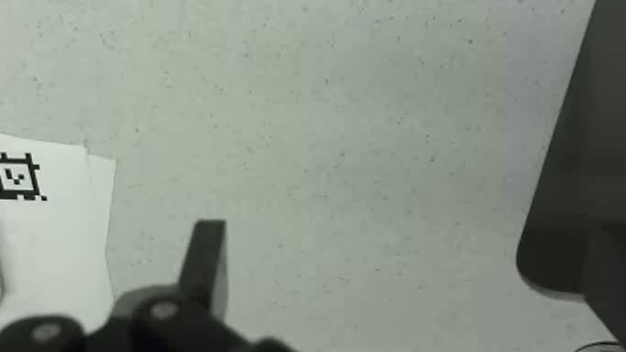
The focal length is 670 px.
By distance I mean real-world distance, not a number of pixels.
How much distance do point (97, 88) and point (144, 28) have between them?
2.18 inches

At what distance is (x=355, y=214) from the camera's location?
481 millimetres

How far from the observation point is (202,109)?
436mm

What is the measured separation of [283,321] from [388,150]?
17.7 cm

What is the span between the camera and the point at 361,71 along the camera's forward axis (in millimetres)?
417

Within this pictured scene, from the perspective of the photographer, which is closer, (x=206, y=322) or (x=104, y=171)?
(x=206, y=322)

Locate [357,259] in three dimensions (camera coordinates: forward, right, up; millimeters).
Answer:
(504, 32, -62)

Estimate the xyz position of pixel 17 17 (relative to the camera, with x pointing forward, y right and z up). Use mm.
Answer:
(402, -182, 98)

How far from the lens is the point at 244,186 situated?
469mm

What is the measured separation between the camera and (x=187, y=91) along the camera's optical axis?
42.8 cm

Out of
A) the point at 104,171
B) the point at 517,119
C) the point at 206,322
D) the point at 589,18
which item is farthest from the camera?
the point at 104,171

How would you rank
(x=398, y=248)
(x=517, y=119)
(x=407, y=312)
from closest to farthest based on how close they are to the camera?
(x=517, y=119), (x=398, y=248), (x=407, y=312)

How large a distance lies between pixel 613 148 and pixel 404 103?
0.919 ft

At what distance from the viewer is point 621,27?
0.55 m

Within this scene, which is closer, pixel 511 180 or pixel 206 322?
pixel 206 322

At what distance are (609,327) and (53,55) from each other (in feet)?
1.20

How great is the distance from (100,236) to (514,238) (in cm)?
30.1

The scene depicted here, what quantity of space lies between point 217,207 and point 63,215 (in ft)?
0.38

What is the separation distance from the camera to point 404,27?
40.0 centimetres

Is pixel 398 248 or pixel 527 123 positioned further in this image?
pixel 398 248

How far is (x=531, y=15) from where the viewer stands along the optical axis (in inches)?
15.52

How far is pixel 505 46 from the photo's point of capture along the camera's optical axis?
406 millimetres

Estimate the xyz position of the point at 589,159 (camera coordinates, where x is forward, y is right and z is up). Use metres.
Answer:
(0.618, 0.246, 0.015)
